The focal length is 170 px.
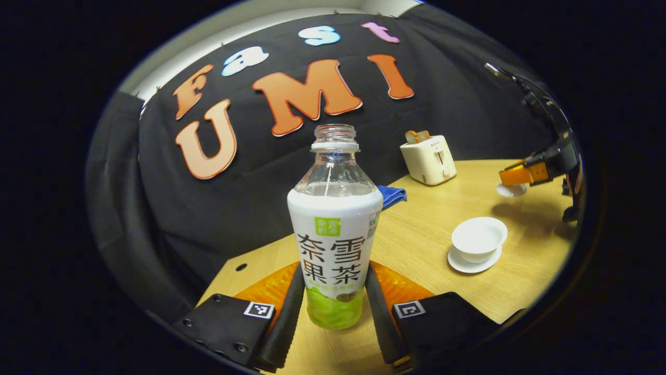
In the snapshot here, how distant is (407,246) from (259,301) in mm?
314

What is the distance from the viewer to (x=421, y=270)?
224 millimetres

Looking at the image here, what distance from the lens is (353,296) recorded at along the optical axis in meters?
0.108

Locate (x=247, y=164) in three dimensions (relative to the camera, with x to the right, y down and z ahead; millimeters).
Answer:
(-329, -118, 576)

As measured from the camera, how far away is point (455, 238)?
0.185m

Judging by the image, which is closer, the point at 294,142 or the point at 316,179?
the point at 316,179

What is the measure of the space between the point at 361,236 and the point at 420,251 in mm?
257

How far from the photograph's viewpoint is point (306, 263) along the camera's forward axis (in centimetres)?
10.3

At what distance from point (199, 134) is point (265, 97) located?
0.343m

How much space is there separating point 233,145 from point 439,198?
755 millimetres

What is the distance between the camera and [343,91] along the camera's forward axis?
0.574 m

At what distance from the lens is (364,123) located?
0.635m

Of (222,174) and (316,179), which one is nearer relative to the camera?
(316,179)

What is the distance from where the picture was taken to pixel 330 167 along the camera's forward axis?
0.304 ft

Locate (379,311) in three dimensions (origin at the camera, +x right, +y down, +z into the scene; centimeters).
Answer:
(2.7, 8.0, 7.0)

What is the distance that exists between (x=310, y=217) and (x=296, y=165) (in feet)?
1.849

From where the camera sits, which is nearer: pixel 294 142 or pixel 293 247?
pixel 293 247

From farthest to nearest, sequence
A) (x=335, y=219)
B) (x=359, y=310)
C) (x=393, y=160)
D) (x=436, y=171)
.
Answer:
(x=393, y=160), (x=436, y=171), (x=359, y=310), (x=335, y=219)

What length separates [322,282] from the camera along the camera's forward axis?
0.101 metres

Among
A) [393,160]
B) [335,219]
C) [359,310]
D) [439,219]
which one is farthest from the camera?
[393,160]

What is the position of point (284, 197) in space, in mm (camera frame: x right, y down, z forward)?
(-191, 27, 636)

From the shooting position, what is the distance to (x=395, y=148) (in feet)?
2.274

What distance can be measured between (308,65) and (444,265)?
2.829 feet
